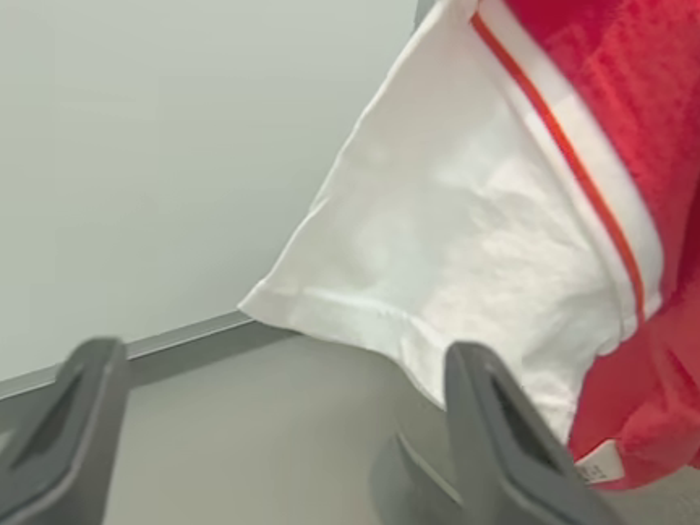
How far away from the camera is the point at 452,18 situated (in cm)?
22.1

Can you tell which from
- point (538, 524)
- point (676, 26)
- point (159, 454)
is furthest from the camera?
point (159, 454)

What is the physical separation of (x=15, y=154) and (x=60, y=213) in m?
0.068

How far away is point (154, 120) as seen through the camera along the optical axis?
0.655 metres

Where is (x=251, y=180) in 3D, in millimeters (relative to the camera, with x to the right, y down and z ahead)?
(-93, -79, 755)

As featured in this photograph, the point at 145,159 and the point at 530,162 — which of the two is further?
the point at 145,159

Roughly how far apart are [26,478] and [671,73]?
0.636ft

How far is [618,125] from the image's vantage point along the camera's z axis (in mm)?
224

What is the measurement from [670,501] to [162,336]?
491 millimetres

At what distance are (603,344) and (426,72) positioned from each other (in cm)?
9.6

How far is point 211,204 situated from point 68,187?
145mm

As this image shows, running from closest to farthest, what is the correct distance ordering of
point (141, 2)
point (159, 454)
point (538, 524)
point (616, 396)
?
1. point (538, 524)
2. point (616, 396)
3. point (141, 2)
4. point (159, 454)

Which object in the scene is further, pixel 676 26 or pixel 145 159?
pixel 145 159

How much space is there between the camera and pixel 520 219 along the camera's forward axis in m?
0.234

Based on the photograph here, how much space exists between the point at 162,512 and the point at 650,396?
0.529 metres

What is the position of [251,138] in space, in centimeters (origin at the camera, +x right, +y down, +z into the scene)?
(-9.0, -11.5, 73.2)

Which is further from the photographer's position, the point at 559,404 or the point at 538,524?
the point at 559,404

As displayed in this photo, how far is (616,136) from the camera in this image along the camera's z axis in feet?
0.738

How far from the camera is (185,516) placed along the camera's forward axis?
68.4 cm

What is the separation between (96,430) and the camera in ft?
0.289

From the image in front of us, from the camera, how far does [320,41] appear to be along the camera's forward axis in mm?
728

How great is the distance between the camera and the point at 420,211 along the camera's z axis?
0.241 meters

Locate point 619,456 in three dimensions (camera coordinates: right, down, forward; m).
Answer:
(0.090, 0.065, 0.271)
